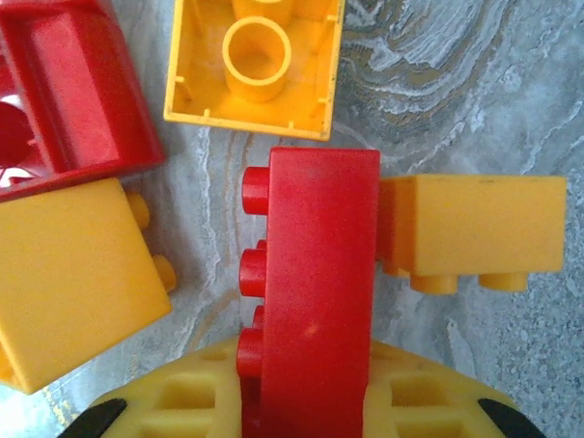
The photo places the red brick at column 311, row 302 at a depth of 5.9 cm.
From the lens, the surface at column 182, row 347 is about 9.6 cm away.
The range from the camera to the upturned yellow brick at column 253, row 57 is 8.7 cm.
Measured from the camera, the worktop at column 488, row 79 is 10.2 cm away.
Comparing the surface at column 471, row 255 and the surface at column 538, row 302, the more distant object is the surface at column 538, row 302.
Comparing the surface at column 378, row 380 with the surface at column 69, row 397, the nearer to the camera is the surface at column 378, row 380.
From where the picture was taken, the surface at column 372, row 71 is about 9.8 cm away.
